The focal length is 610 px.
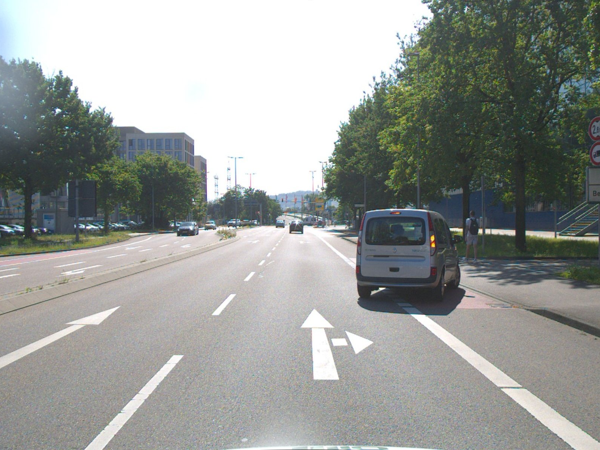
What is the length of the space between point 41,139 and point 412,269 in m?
40.8

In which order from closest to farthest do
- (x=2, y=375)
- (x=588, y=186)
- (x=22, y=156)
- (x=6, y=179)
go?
(x=2, y=375) < (x=588, y=186) < (x=22, y=156) < (x=6, y=179)

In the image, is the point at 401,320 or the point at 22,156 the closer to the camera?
the point at 401,320

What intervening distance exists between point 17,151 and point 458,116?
1243 inches

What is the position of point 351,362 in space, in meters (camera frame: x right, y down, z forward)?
(0.57, 1.44, 6.66)

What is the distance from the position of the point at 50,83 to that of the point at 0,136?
8.02m

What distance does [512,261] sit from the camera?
21.0 m

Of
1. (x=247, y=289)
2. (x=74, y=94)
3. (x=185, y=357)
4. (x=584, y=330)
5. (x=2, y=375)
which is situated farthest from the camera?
(x=74, y=94)

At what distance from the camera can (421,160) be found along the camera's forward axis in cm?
3070

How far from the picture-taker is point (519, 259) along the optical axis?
73.7ft

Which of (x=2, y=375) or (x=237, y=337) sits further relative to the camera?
(x=237, y=337)

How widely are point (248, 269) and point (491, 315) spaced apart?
10672 mm

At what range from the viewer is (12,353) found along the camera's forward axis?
273 inches

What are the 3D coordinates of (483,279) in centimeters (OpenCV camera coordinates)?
(493, 139, 1624)

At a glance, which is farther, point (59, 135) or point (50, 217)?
point (50, 217)

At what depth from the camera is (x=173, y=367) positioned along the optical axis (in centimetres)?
643

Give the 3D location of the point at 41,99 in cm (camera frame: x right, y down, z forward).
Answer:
(-1943, -903, 4578)

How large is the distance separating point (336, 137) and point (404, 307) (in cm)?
6337

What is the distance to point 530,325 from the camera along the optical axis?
9.14 metres

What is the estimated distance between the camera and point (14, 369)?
6.16 metres

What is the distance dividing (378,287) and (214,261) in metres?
12.1

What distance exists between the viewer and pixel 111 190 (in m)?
69.3

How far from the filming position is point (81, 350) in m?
7.20
